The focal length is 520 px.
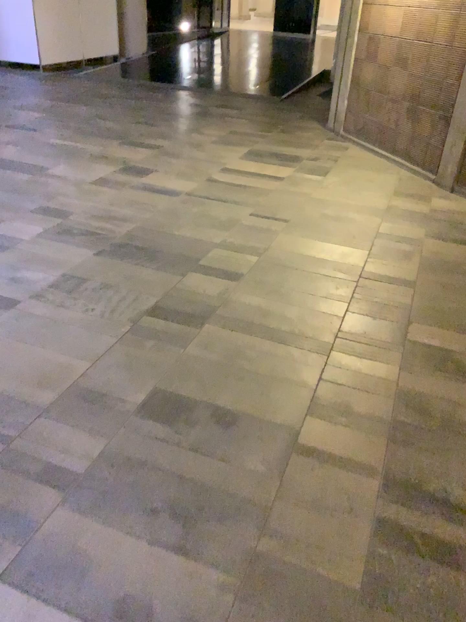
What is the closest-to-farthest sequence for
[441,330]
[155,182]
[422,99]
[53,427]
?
[53,427] < [441,330] < [155,182] < [422,99]

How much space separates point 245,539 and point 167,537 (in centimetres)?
23

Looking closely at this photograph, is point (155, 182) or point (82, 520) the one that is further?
point (155, 182)

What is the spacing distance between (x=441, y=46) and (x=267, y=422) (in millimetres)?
3826

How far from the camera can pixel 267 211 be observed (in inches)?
149

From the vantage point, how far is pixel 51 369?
6.97 feet

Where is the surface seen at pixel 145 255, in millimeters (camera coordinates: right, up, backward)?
(-517, 294, -3086)

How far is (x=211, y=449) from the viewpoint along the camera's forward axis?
1.80 m

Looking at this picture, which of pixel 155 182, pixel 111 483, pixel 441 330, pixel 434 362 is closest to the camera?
pixel 111 483

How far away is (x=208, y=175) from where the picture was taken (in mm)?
4469

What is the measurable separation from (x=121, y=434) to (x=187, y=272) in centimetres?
127

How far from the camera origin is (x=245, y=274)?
293 cm

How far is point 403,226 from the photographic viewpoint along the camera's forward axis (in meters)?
3.71

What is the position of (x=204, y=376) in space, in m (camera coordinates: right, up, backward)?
(-0.12, -0.30, -2.14)

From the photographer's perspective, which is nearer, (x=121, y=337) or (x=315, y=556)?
(x=315, y=556)

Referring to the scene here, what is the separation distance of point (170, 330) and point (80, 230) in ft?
4.26

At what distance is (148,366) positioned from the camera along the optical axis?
2174mm

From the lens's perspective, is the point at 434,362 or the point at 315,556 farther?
the point at 434,362

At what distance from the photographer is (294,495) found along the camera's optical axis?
64.8 inches

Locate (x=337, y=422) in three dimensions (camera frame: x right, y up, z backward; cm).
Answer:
(40, -45, -195)

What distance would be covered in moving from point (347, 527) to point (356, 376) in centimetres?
76

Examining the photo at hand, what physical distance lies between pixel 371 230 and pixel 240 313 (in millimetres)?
1499

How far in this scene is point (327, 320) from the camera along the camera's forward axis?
8.39 ft
